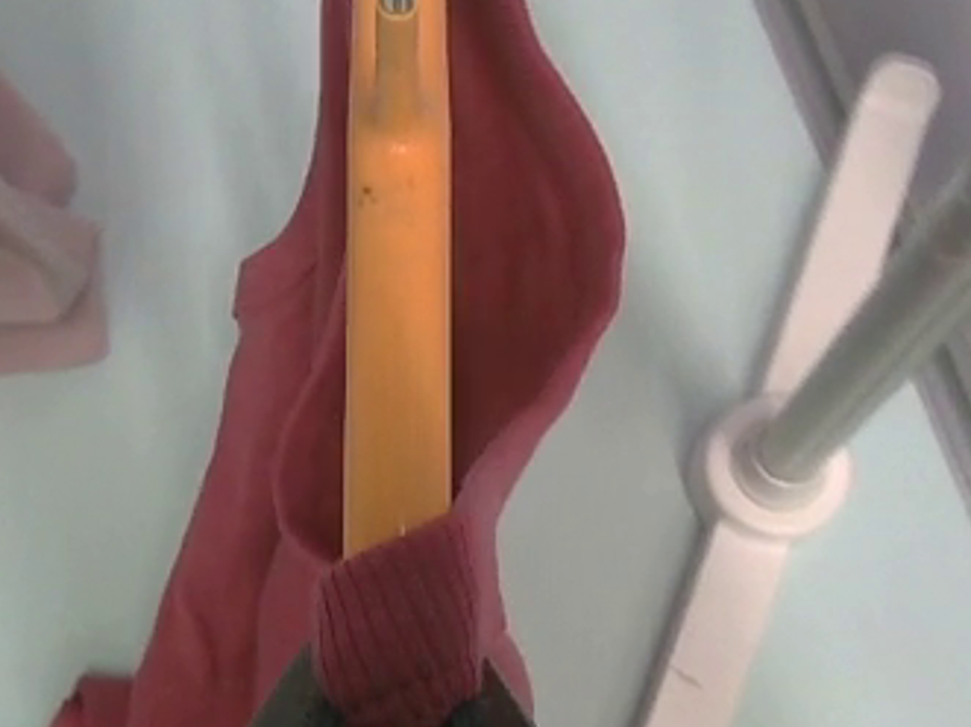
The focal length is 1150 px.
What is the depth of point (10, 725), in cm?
45.9
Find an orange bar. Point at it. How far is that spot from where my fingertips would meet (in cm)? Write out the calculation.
Where the fingertips would meet: at (396, 651), depth ≈ 14.9 cm
Orange bar: at (397, 476), depth ≈ 12.0 cm
Forward = object depth - fingertip depth = 12.0 - 14.9 = -2.9 cm
Right of the fingertips ≈ 0.0 cm
Down from the fingertips ≈ -2.1 cm
Distance = √(forward² + right² + down²) = √((-2.9)² + 0.0² + (-2.1)²) = 3.6 cm
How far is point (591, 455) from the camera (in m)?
0.474
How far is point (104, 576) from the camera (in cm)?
47.0
